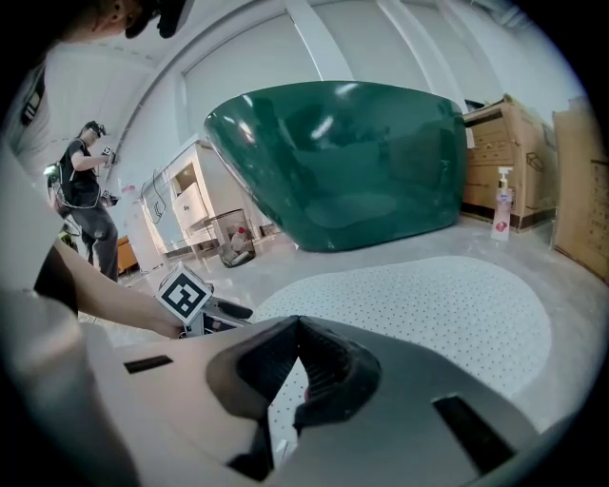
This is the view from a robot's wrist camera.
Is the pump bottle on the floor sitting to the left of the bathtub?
No, the pump bottle is to the right of the bathtub.
How far off is the spot at (196,185) from the mat located at (419,305)? Give it in metres. A rough figure will do. Format: JSON
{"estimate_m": 1.06}
From this vantage point, how far off is the spot at (296,211)? Give it in metres. A rough figure will do. Format: JSON
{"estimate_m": 0.49}
the depth at the spot at (326,246)? Give it in metres. A rough figure will do. Format: JSON
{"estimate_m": 0.55}
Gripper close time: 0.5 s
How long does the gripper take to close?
0.5 s
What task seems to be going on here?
Possibly handling or placing a bath mat
What's the z-distance of the mat located at (419,305) from the camera? Give it in metres. A rough figure will do. Format: JSON
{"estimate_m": 0.21}
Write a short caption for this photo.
A gripper's view of a bathtub and a dotted mat on the floor, with a person standing in the background.
